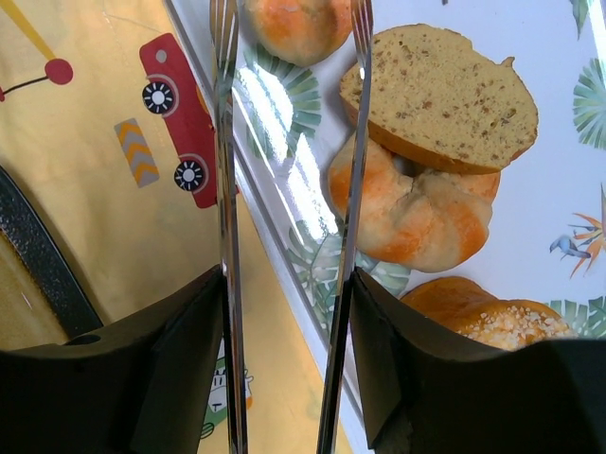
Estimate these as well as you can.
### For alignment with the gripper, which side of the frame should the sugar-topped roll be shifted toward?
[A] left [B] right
A

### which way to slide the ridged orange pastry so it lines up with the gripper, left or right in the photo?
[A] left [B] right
A

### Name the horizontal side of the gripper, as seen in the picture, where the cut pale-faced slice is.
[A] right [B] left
A

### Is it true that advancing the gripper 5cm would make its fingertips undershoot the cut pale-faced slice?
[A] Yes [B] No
A

